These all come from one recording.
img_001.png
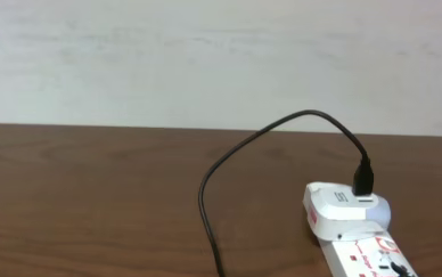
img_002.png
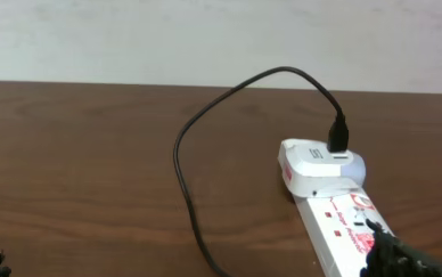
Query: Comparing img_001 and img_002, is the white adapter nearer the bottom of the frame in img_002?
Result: no
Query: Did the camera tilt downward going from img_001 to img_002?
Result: yes
